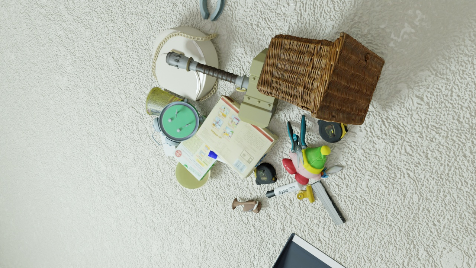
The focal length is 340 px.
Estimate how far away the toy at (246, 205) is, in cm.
109.7
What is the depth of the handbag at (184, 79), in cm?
104.5
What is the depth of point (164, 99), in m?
1.085
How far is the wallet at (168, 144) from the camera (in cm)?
121.7
